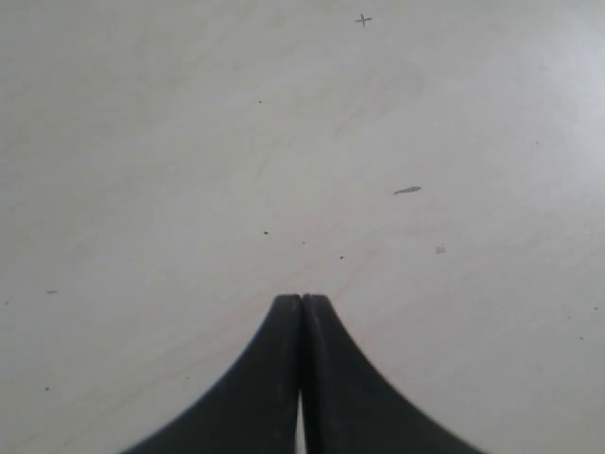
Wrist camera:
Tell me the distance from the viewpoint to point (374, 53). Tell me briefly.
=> Roughly 26.2 cm.
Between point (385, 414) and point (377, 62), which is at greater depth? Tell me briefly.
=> The more distant is point (377, 62).
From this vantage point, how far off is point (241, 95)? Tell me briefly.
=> I'd estimate 24.5 cm.
